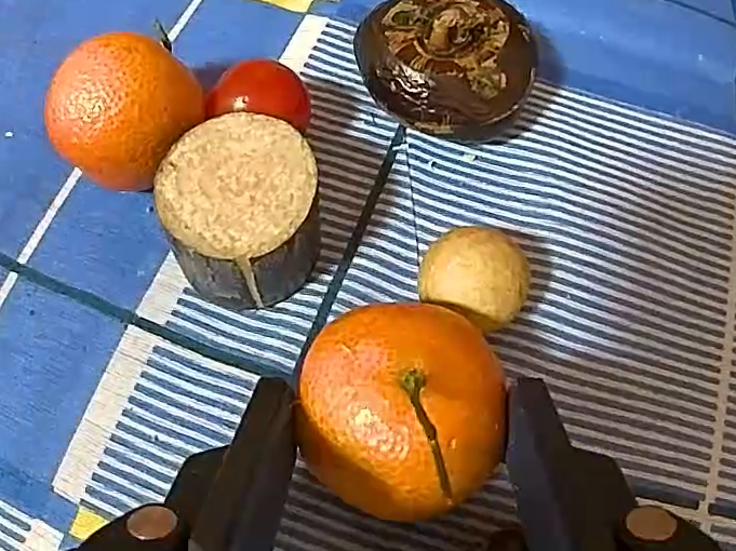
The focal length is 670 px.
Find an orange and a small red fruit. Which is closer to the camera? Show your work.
Orange: at (403, 418), depth ~ 10.5 cm
Small red fruit: at (259, 86), depth ~ 15.0 cm
Compare the depths: 10.5 < 15.0
Closer: orange
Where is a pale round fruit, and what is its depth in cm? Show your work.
Location: (476, 267)
Opposite edges: (429, 248), (526, 299)
Size in pixels = sqrt((526 - 429)**2 + (299 - 248)**2) = 110 px
Actual size ~ 2.2 cm
Depth = focal length * actual size / size in pixels = 670 * 2.2 / 110 = 13.4 cm
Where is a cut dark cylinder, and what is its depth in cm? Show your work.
Location: (236, 189)
Opposite edges: (233, 112), (240, 308)
Size in pixels = sqrt((240 - 233)**2 + (308 - 112)**2) = 196 px
Actual size ~ 4.2 cm
Depth = focal length * actual size / size in pixels = 670 * 4.2 / 196 = 14.4 cm
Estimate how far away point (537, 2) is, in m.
0.198
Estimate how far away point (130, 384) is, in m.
0.133
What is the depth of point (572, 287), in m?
0.151
